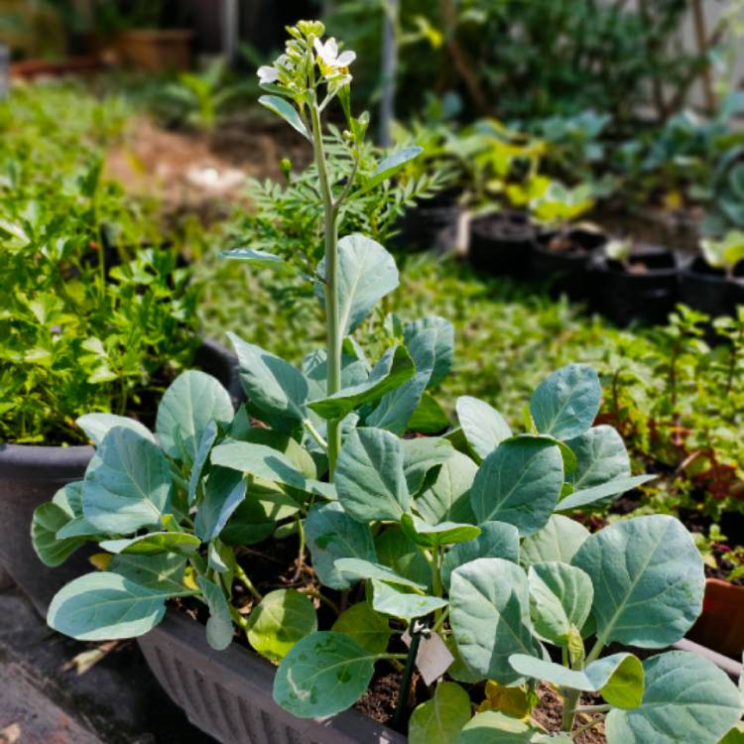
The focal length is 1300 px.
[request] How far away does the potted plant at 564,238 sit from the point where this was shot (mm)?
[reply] 2658
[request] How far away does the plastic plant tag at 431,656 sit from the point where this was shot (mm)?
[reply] 1372
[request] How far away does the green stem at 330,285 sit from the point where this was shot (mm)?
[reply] 1390
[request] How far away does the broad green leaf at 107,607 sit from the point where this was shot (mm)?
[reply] 1375
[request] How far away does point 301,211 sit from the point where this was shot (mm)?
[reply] 1636
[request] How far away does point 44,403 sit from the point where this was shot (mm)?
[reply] 1628
